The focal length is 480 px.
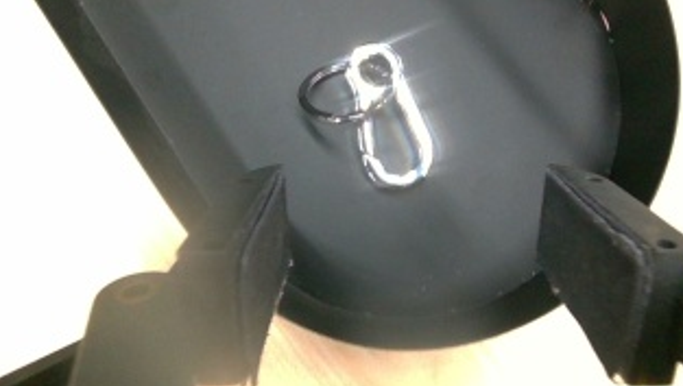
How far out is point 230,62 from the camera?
16.3 centimetres

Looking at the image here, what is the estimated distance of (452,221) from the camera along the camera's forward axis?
15.9cm

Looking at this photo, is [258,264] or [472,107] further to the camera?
[472,107]

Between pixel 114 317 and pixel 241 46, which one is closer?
pixel 114 317

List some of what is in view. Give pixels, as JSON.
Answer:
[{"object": "small key ring", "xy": [380, 116]}]

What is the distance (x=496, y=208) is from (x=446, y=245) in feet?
0.070

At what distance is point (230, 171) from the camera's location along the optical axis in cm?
16.2

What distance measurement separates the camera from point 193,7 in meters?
0.164

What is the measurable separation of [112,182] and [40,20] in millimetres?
62

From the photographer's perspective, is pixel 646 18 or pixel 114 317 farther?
pixel 646 18

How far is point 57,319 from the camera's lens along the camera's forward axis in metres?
0.162

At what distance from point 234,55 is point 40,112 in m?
0.068

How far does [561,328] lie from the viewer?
0.515 ft

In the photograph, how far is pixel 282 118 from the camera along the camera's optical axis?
162mm

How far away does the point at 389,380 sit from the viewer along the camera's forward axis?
158 mm

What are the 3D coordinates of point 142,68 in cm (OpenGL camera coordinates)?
(-6.7, 4.3, -16.4)

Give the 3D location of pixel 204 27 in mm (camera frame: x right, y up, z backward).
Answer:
(-47, 57, -164)

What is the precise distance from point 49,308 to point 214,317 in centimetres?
12.0
